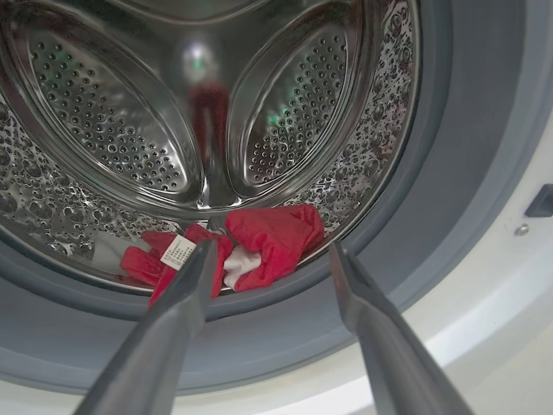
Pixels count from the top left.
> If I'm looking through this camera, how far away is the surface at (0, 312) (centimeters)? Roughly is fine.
17 cm.
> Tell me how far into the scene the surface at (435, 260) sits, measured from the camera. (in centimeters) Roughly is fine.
15 cm.
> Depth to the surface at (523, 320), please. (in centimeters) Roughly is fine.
19 cm.
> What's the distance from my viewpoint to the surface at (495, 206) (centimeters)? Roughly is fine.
13 cm.
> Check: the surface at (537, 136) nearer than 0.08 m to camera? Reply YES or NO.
NO.
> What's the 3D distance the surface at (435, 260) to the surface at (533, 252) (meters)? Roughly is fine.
0.07 m.
